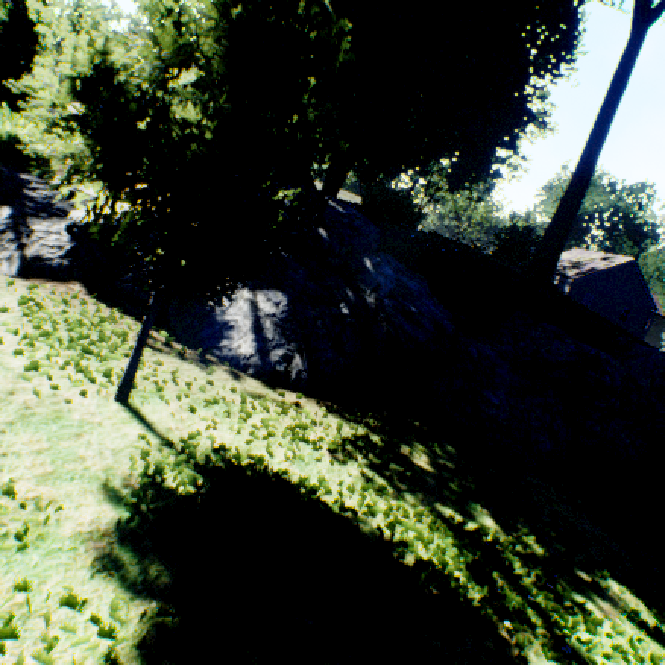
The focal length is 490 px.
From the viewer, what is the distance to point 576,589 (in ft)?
17.5

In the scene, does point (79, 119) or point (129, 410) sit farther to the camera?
point (129, 410)

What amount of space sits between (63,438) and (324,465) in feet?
8.99

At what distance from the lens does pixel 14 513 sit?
3.34 metres

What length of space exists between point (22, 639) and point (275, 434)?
11.1ft

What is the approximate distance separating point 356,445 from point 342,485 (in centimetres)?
122

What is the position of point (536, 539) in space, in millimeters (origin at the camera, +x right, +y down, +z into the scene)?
(2397, 2422, 6053)

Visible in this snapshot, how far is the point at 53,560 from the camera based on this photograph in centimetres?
314

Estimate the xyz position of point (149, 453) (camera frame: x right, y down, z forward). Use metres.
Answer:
(-1.70, 1.10, 4.52)

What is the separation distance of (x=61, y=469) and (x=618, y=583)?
5962 mm

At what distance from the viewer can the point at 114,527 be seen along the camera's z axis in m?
3.59

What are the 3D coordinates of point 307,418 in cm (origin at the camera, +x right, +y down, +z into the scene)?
(-35, 115, 670)

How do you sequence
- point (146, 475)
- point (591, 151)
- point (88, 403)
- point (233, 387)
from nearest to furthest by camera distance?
point (146, 475) → point (88, 403) → point (233, 387) → point (591, 151)

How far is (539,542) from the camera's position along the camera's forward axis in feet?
19.7

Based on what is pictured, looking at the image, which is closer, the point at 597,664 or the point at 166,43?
the point at 166,43

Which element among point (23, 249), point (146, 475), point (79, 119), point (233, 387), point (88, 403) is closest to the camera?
point (79, 119)

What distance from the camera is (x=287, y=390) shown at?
7.39m

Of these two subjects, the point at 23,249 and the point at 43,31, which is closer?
the point at 43,31

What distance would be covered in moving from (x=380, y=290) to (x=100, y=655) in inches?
284

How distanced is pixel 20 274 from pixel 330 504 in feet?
20.1

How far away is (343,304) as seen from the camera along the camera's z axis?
881 cm

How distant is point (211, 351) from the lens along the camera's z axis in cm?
760

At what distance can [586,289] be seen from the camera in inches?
2180
